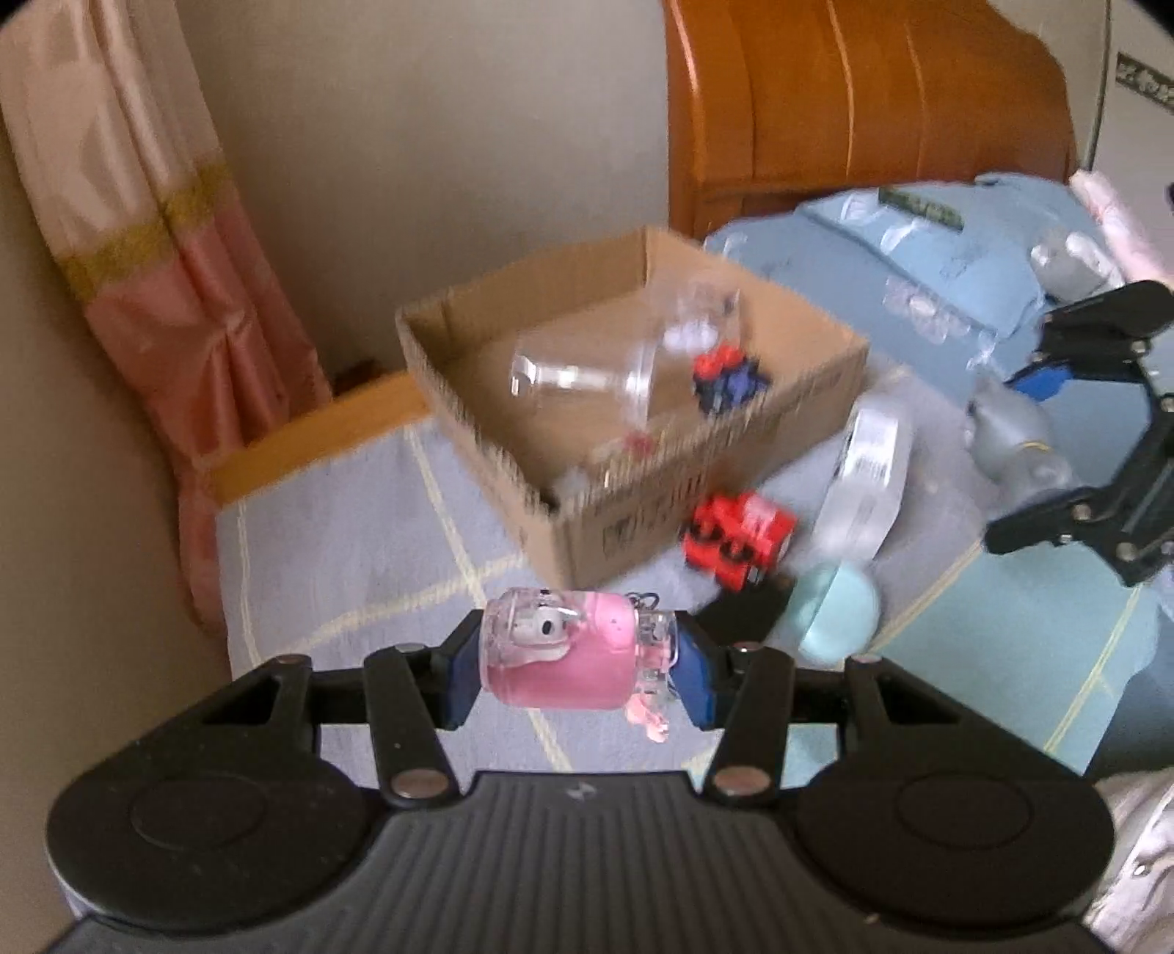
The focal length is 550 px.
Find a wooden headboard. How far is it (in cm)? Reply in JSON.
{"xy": [792, 100], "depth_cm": 71.6}
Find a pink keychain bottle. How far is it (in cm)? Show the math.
Position in the image: (552, 647)
Edges: (570, 708), (583, 591)
Apparent size = sqrt((583 - 570)^2 + (708 - 591)^2) = 118 px
Real size ≈ 3.0 cm
Depth = focal length * real size / apparent size = 550 * 3.0 / 118 = 14.0 cm
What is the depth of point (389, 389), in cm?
43.9
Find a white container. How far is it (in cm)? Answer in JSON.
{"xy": [862, 505], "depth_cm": 26.6}
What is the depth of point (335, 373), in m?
0.941
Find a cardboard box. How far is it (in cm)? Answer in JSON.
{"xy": [458, 339], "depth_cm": 42.9}
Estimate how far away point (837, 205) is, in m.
0.790
